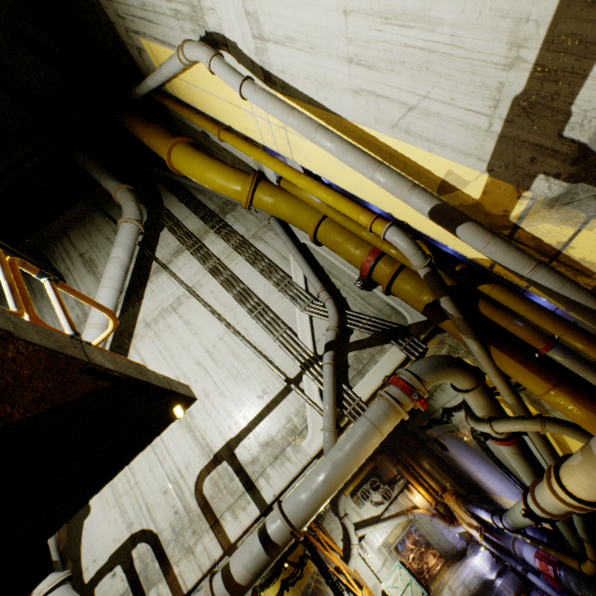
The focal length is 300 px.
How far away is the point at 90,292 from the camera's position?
8.77 meters

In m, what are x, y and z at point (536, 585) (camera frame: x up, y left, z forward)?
(-10.02, -8.33, 10.40)

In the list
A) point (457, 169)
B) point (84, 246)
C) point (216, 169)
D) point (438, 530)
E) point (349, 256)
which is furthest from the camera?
point (438, 530)

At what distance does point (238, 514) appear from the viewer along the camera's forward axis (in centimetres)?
533

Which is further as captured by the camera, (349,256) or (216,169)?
(216,169)

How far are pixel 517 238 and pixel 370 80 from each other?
244 cm

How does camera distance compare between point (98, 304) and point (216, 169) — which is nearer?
point (98, 304)

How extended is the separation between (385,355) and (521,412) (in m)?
2.55

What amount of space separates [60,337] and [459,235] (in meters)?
3.73

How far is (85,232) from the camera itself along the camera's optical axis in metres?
10.2

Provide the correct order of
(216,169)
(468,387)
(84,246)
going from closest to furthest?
1. (468,387)
2. (216,169)
3. (84,246)

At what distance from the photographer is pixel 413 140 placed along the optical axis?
3492mm

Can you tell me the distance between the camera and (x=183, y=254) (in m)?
8.67

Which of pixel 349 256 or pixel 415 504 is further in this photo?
pixel 415 504

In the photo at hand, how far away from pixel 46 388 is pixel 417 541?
104ft

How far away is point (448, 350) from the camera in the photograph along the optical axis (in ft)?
21.8

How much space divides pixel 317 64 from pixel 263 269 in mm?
4573

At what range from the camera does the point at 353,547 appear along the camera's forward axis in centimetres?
1820

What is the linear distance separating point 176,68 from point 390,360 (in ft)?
22.4

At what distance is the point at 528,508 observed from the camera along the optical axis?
20.0 ft

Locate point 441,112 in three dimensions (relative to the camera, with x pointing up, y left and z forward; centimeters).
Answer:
(187, -145, 300)

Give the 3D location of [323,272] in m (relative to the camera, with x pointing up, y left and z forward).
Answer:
(0.63, -0.63, 7.33)

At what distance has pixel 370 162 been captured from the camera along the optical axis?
3.62 metres
